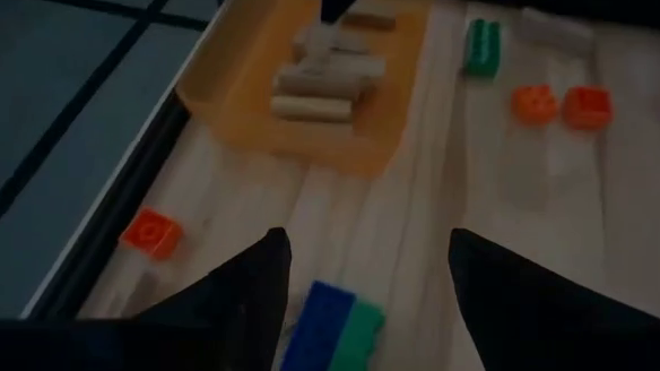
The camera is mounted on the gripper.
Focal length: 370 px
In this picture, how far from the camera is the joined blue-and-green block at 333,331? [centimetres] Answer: 24.3cm.
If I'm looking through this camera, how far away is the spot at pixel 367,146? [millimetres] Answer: 288mm.
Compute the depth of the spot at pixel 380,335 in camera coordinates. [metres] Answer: 0.265m.
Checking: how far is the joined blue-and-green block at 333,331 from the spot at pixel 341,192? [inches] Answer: 4.7in.
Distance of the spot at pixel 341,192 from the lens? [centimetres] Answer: 32.1cm.
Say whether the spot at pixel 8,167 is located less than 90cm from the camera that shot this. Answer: No.
